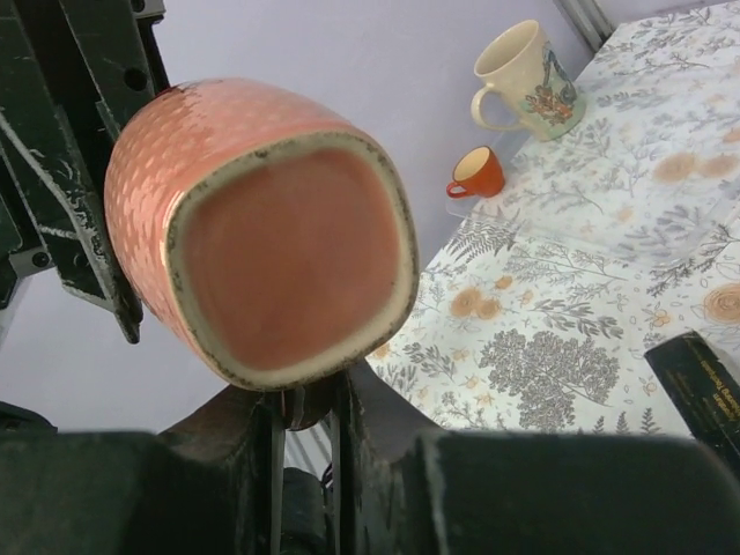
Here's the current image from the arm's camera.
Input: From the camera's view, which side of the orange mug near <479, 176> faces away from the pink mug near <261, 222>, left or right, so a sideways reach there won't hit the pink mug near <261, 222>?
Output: Right
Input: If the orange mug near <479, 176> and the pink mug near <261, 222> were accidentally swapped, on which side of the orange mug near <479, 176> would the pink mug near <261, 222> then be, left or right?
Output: Right
